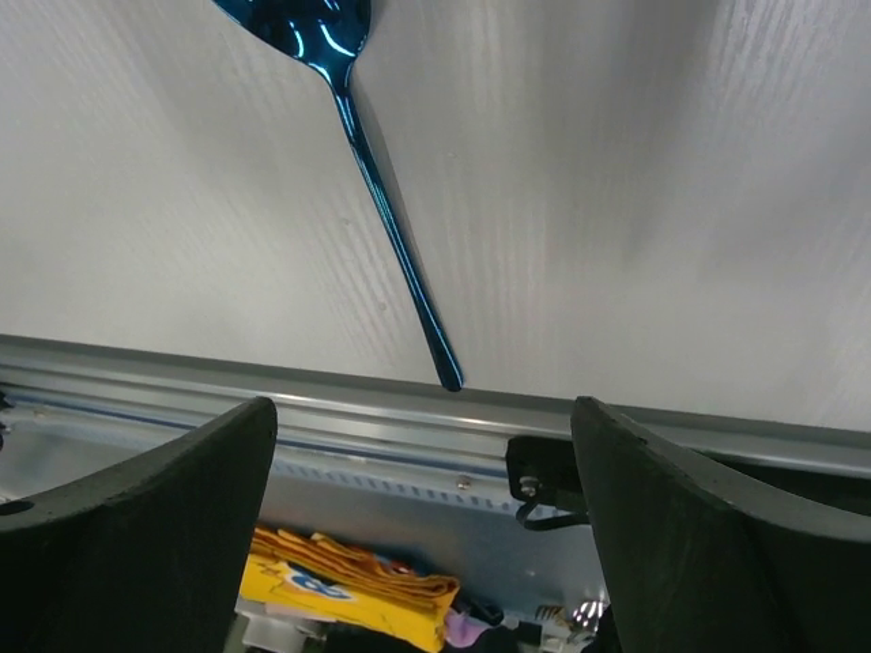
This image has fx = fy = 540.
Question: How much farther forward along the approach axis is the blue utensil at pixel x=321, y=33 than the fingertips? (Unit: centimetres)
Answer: approximately 6 centimetres

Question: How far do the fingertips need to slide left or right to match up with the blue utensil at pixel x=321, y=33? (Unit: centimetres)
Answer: left by 2 centimetres

